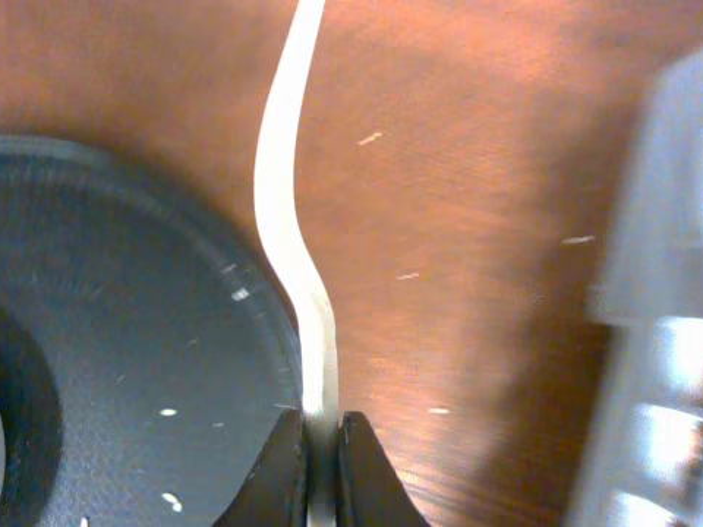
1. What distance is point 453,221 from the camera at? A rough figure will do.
Roughly 11 inches from the viewpoint.
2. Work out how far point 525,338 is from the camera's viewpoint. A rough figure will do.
Maybe 11 inches.
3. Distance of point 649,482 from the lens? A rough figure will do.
9 inches.
